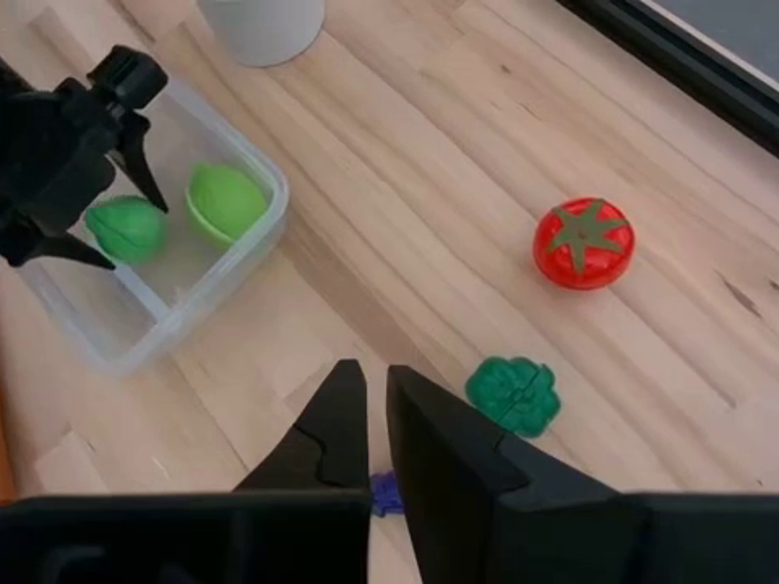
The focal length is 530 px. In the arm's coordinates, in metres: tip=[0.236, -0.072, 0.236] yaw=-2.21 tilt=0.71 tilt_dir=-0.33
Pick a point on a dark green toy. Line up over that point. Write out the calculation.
Dark green toy: pixel (512, 396)
Going straight down, the gripper lands at: (430, 439)
Error right in the image ~ 0.046 m
Error up in the image ~ 0.020 m
Image right, in the arm's axes = (cos(yaw), sin(yaw)) = (cos(-2.21), sin(-2.21)) = (-0.597, -0.803)
Image up, in the arm's axes = (-sin(yaw), cos(yaw)) = (0.803, -0.597)
Move = error right * image right + error up * image up = 0.046 * (-0.597, -0.803) + 0.020 * (0.803, -0.597) = (-0.011, -0.049) m
New position = tip + move = (0.236, -0.072) + (-0.011, -0.049) = (0.225, -0.121) m
Distance to move = sqrt((-0.011)**2 + (-0.049)**2) = 0.050 m
Already lined up (within 0.02 m)? 0.050 >= 0.02, so no
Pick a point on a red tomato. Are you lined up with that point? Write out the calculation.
Red tomato: pixel (585, 240)
Going straight down, the gripper lands at: (430, 439)
Error right in the image ~ 0.095 m
Error up in the image ~ 0.107 m
Image right, in the arm's axes = (cos(yaw), sin(yaw)) = (cos(-2.21), sin(-2.21)) = (-0.597, -0.803)
Image up, in the arm's axes = (-sin(yaw), cos(yaw)) = (0.803, -0.597)
Move = error right * image right + error up * image up = 0.095 * (-0.597, -0.803) + 0.107 * (0.803, -0.597) = (0.029, -0.140) m
New position = tip + move = (0.236, -0.072) + (0.029, -0.140) = (0.265, -0.212) m
Distance to move = sqrt(0.029**2 + (-0.140)**2) = 0.143 m
Lined up (within 0.02 m)? 0.143 >= 0.02, so no
